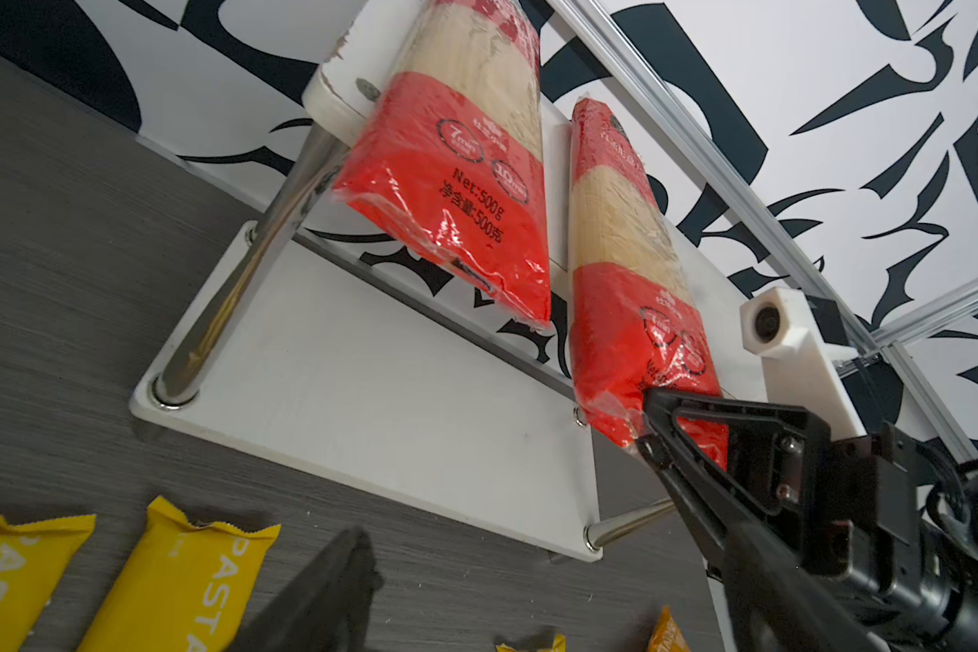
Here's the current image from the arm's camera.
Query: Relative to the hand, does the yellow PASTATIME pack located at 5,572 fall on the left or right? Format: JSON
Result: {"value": "left"}
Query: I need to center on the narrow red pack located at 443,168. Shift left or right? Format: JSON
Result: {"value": "left"}
